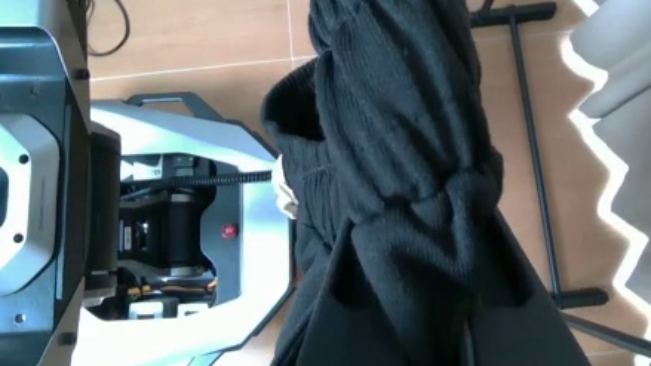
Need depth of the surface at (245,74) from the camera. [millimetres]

roughly 1324 mm

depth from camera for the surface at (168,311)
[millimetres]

roughly 1072 mm

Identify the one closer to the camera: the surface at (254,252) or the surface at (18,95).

the surface at (18,95)

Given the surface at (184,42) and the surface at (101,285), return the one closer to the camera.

the surface at (101,285)

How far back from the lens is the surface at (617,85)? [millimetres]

roughly 1048 mm

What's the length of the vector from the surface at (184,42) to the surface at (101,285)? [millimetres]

roughly 977 mm

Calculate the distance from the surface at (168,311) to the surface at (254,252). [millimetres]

roughly 244 mm

